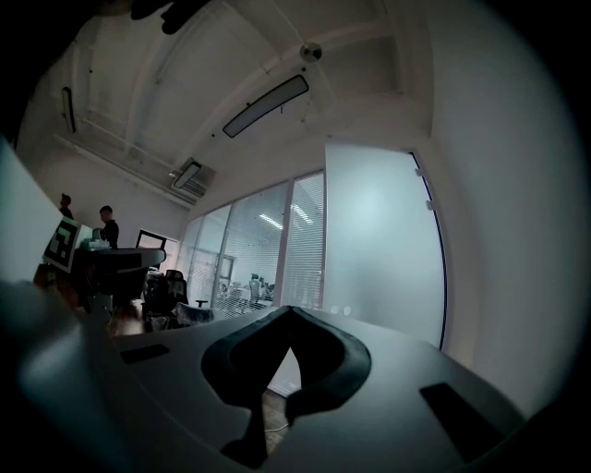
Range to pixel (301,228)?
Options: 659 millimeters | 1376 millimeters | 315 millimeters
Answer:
1376 millimeters
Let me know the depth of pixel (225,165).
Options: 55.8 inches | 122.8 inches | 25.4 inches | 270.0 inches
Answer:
122.8 inches
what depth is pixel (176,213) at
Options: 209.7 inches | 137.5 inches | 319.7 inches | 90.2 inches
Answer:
137.5 inches
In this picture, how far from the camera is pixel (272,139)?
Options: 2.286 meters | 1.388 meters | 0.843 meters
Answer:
2.286 meters
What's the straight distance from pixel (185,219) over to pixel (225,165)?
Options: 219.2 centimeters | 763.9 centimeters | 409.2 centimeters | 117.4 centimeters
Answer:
219.2 centimeters
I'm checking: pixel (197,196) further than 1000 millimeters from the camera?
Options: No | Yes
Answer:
Yes
